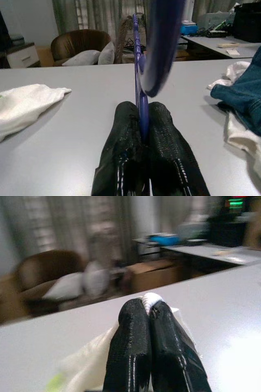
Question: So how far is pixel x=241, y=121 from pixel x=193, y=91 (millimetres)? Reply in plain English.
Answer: Around 171 mm.

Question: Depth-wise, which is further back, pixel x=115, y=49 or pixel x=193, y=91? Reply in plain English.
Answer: Pixel x=115, y=49 is deeper.

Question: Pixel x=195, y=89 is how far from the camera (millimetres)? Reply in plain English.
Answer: About 493 mm.

